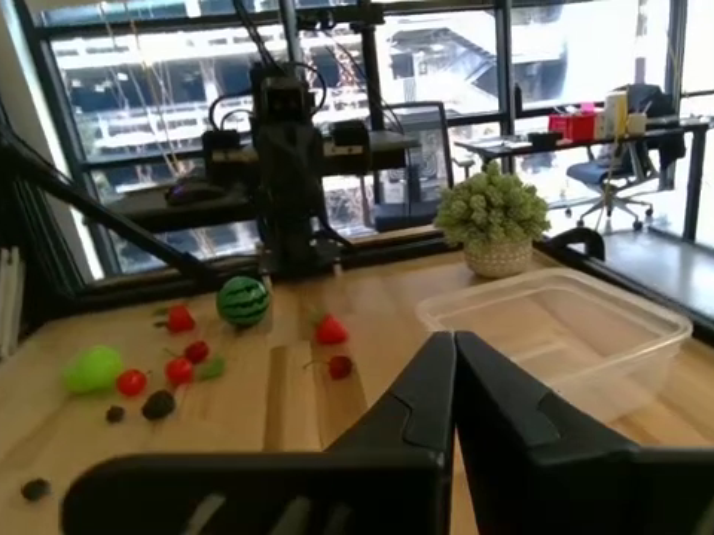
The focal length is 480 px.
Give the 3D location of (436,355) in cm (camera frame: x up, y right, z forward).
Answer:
(-1.7, 1.5, 9.0)

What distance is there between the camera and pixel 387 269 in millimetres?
716

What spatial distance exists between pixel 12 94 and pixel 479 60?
2.655m

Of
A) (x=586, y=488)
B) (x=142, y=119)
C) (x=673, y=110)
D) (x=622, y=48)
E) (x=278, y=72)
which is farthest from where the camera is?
(x=622, y=48)

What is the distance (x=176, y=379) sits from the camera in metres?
0.478

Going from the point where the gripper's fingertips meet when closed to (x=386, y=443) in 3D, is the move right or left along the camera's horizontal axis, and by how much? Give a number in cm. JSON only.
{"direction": "left", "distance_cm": 1.9}

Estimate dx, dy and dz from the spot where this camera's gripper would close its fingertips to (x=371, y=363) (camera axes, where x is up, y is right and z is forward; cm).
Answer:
(-7.4, -0.8, 36.3)

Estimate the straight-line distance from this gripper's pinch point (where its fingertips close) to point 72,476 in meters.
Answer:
0.375

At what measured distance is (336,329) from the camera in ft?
1.706

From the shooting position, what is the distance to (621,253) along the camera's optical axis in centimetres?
319.2

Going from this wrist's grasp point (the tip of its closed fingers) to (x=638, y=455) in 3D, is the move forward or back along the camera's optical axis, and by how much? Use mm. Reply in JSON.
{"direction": "back", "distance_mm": 73}

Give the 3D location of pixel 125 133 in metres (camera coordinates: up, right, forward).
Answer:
(0.763, -1.299, 2.894)

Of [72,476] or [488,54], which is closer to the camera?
[72,476]

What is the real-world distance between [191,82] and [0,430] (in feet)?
9.060

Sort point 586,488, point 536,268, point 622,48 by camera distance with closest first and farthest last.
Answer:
point 586,488 < point 536,268 < point 622,48

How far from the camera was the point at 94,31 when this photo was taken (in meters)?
2.729

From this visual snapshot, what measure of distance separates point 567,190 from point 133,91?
2906mm

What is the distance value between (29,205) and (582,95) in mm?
3711

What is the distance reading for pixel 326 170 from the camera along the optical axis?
60.4 centimetres

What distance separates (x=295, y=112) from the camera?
0.583 metres

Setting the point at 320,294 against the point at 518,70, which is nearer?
the point at 320,294

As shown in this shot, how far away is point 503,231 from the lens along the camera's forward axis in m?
0.588

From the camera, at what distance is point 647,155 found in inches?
126.70

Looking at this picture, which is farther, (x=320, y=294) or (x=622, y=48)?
(x=622, y=48)

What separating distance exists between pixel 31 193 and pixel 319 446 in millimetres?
528

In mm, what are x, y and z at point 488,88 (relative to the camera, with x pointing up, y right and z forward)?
(1276, 940, 3362)

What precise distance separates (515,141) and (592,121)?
1.460 ft
